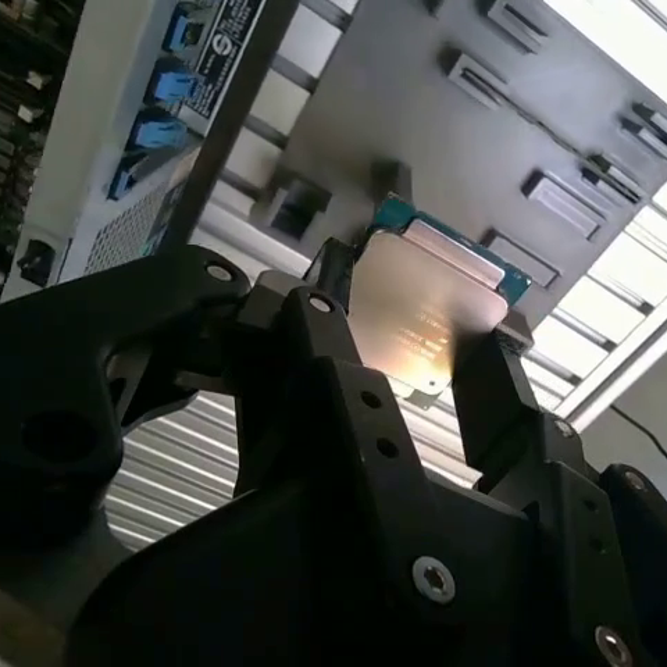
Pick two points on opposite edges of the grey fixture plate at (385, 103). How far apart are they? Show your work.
Physical size ≈ 21.8 cm
Opposite edges: (333, 52), (590, 265)
Size in pixels = √((590 - 333)² + (265 - 52)²) = 334 px
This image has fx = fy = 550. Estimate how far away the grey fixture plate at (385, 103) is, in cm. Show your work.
Distance from the camera = focal length × physical size / size in pixels = 550 × 21.8 / 334 = 35.9 cm
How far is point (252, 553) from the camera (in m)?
0.07
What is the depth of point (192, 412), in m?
0.46
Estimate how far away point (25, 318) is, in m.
0.07
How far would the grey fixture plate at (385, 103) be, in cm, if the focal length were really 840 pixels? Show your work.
Distance from the camera = focal length × physical size / size in pixels = 840 × 21.8 / 334 = 54.8 cm
